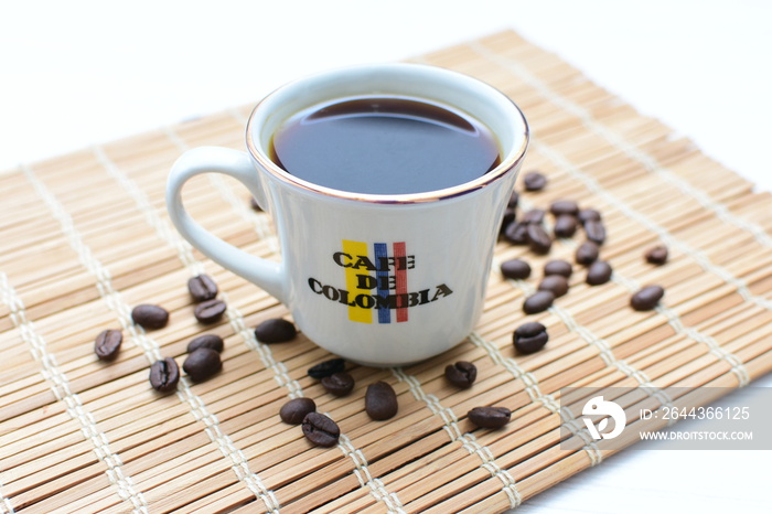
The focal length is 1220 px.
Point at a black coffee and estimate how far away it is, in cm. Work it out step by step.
Location: (385, 146)
Endpoints: (272, 143), (497, 148)
Span in pixels = sqrt((497 - 272)^2 + (148 - 143)^2) = 225 px
Real span: about 5.9 cm
Depth = focal length * real span / span in pixels = 1220 * 5.9 / 225 = 32.0 cm
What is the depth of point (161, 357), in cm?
33.6
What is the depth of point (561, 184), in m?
0.408
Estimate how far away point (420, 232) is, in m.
0.292
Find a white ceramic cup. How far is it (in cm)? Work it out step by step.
Location: (362, 236)
Endpoints: (167, 200), (494, 239)
Span in pixels = sqrt((494 - 167)^2 + (239 - 200)^2) = 329 px
Real span: about 8.3 cm
Depth = focal length * real span / span in pixels = 1220 * 8.3 / 329 = 30.8 cm
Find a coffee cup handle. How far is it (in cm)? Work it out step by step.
Location: (206, 238)
Endpoints: (188, 151), (282, 302)
Span in pixels = sqrt((282 - 188)^2 + (302 - 151)^2) = 178 px
Real span: about 4.6 cm
Depth = focal length * real span / span in pixels = 1220 * 4.6 / 178 = 31.5 cm
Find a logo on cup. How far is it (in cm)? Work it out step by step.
Location: (376, 282)
Endpoints: (309, 278), (450, 293)
Span in pixels = sqrt((450 - 309)^2 + (293 - 278)^2) = 142 px
Real span: about 3.5 cm
Depth = focal length * real span / span in pixels = 1220 * 3.5 / 142 = 30.1 cm
